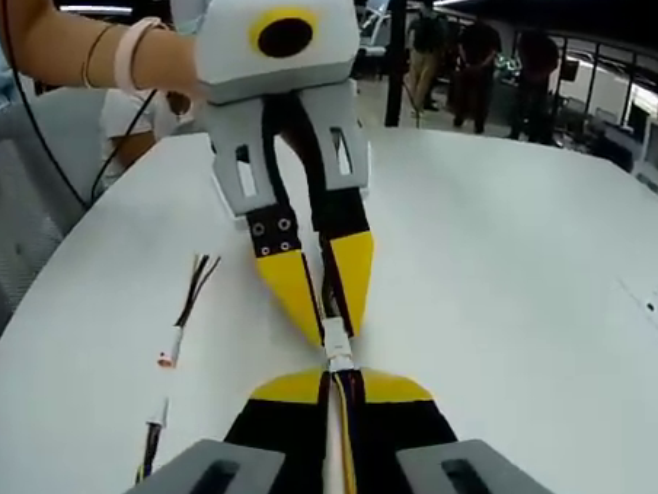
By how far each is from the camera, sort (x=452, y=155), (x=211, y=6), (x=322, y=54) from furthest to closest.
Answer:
(x=452, y=155), (x=322, y=54), (x=211, y=6)

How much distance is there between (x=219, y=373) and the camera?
150mm

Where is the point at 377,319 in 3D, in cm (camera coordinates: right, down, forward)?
(3.0, 4.5, 18.6)

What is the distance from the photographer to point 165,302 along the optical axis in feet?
0.619

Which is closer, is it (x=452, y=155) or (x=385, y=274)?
(x=385, y=274)

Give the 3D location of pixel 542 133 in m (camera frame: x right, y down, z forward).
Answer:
(2.940, -1.543, 3.280)

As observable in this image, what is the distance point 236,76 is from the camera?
117 millimetres

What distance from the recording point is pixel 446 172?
1.266 ft

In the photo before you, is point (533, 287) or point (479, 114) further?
point (479, 114)

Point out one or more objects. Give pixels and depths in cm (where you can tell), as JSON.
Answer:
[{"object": "round white table", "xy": [559, 289], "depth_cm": 20.5}, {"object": "white connectors", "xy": [338, 347], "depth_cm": 13.6}, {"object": "spare cable", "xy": [169, 354]}]

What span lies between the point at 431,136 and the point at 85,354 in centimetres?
60.0

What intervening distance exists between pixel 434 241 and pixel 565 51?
4.706 metres

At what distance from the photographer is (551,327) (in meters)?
0.173

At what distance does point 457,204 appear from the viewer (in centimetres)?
31.2

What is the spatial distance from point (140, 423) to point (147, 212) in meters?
0.230

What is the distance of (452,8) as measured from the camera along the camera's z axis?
11.088 feet

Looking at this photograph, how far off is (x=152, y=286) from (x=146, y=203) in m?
0.147

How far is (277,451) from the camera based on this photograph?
0.061 meters
